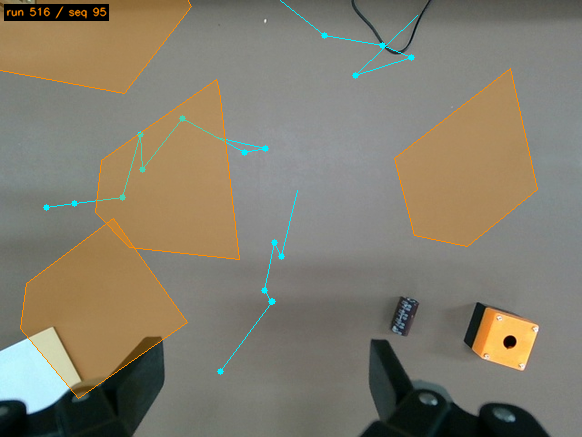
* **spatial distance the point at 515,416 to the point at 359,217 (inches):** 20.7
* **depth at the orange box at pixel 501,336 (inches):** 22.1
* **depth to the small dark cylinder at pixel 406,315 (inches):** 23.5
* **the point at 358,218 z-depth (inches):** 24.2
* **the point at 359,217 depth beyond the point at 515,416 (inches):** 20.5
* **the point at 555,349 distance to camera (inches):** 24.3
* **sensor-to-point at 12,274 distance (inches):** 25.2
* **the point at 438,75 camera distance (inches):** 23.4
